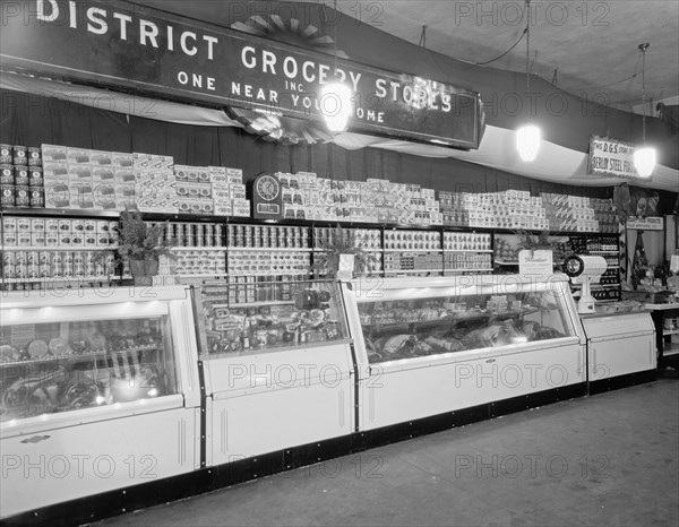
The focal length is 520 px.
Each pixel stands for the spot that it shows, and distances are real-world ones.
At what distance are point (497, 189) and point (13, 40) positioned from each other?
6.53 meters

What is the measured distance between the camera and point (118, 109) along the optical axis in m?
4.45

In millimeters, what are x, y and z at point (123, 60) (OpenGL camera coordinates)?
(-1448, 1364, -3490)

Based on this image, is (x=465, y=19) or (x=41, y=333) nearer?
(x=41, y=333)

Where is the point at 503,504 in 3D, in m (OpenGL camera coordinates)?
(0.93, -1.37, -2.96)

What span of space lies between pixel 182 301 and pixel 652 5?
5.88 metres

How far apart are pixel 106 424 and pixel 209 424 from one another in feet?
1.88

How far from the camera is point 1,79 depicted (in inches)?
148

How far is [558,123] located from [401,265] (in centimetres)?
272

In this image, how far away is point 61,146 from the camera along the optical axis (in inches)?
175

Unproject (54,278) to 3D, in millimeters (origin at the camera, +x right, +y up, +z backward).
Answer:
(-2433, -131, -4441)

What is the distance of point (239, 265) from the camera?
5.39 m

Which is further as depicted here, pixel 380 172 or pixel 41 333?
pixel 380 172

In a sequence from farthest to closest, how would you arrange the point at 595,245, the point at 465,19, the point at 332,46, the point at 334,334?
the point at 595,245
the point at 465,19
the point at 332,46
the point at 334,334

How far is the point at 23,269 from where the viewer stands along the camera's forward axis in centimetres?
434

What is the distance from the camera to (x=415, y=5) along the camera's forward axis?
5664 millimetres

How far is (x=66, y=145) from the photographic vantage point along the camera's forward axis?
15.5ft

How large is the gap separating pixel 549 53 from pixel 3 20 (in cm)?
637

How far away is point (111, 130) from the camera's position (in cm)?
495

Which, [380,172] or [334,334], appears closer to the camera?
[334,334]

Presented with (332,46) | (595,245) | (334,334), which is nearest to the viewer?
(334,334)

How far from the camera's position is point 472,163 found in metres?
7.50

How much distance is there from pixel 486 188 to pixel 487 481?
5.36m
